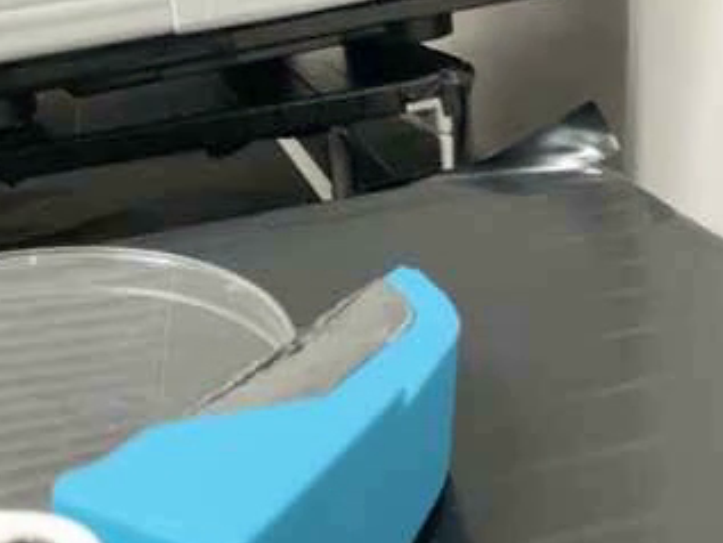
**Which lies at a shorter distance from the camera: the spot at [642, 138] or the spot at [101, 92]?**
the spot at [101, 92]

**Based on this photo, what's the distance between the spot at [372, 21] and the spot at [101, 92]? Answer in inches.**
approximately 4.9 inches

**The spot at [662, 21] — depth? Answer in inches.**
approximately 19.0 inches

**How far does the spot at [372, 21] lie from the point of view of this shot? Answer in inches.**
approximately 17.7 inches

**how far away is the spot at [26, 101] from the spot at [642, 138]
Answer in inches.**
approximately 11.9 inches

